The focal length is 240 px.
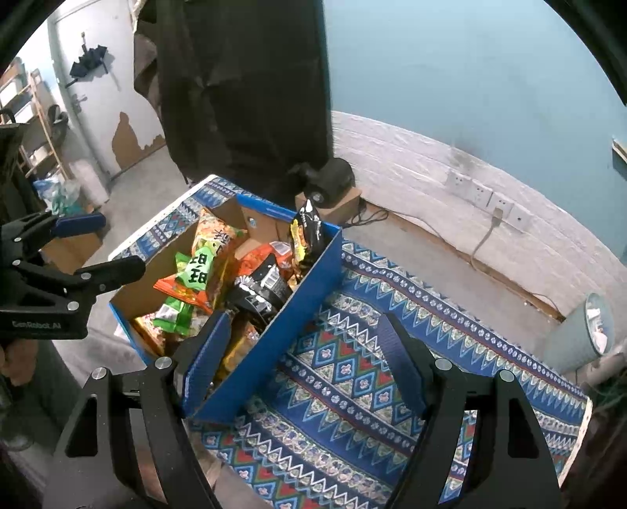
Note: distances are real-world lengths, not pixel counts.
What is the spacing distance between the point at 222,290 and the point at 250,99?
57.5 centimetres

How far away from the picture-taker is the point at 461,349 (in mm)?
296

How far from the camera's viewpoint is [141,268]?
13.9 centimetres

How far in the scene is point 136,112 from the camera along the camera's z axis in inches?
64.52

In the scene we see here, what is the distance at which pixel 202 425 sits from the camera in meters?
0.254

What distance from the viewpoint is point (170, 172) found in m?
1.626

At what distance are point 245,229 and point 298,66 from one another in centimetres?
59.3

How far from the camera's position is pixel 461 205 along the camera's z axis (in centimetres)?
72.4

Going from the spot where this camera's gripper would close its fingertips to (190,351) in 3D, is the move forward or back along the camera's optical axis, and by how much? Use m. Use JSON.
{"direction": "back", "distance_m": 0.048}

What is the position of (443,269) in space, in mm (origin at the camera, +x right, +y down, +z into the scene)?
(543, 63, 826)

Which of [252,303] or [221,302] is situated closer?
[252,303]

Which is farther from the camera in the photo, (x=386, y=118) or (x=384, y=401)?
(x=386, y=118)

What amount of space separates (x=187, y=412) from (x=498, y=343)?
421mm

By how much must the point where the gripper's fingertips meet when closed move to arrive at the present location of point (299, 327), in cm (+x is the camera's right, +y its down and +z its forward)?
(-0.7, 7.0, 20.5)

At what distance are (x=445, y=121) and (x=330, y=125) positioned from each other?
0.471m

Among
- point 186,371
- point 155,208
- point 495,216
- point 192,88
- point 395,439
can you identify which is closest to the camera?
point 186,371

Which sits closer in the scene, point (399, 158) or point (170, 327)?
point (170, 327)

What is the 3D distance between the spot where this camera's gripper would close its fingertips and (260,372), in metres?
0.193

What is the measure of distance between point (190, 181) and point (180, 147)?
60.4cm

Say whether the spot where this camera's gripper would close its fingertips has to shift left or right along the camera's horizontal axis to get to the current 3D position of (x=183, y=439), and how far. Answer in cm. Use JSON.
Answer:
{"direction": "left", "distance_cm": 3.4}

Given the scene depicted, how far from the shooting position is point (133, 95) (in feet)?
4.931

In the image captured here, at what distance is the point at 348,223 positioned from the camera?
1025mm

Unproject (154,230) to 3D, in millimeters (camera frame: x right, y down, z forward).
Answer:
(-395, -62, 555)

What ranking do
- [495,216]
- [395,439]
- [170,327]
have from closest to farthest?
1. [395,439]
2. [170,327]
3. [495,216]

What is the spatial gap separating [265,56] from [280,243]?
1.919 ft

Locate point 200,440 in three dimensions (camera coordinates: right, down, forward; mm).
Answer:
(-143, 259, 238)

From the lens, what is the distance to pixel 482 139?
522 millimetres
